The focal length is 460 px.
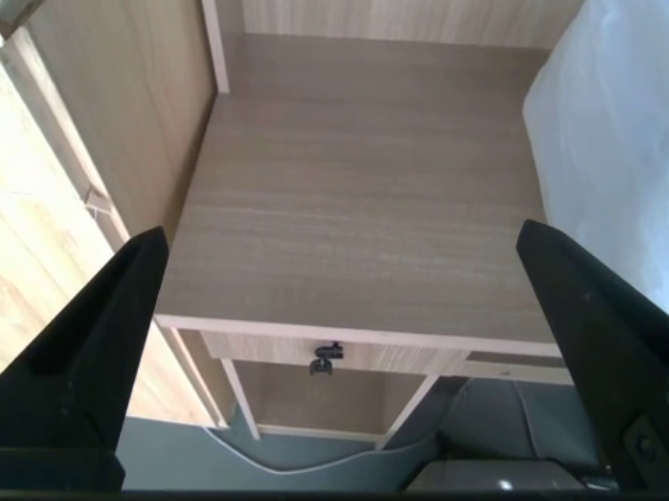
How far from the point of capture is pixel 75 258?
0.422 metres

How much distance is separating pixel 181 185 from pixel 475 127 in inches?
14.77

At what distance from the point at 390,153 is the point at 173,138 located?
0.254 metres

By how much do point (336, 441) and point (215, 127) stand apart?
773 mm

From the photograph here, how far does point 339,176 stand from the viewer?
53.6 cm

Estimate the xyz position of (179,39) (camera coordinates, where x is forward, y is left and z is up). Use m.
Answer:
(0.475, 0.163, 0.222)

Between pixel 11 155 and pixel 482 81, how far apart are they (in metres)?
0.581

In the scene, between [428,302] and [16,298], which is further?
[16,298]

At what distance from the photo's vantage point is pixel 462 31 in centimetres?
68.9

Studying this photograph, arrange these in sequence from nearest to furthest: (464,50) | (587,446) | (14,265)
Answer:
1. (14,265)
2. (464,50)
3. (587,446)

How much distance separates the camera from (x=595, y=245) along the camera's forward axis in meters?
0.398

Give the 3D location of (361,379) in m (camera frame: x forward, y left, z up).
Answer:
(1.016, -0.059, -0.286)

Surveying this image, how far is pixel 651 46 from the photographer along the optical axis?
34.3cm

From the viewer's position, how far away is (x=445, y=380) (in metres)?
1.142

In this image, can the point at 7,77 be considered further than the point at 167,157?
No

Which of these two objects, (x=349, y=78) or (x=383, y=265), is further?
(x=349, y=78)

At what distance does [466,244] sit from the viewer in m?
0.494

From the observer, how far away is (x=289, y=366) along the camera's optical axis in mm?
1002

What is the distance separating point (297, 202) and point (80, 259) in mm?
228

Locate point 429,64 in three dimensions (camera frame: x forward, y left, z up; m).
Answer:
(0.675, -0.135, 0.265)

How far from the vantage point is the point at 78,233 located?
0.387 meters

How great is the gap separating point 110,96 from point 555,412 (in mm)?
1155

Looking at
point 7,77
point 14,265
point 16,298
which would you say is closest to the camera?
point 7,77
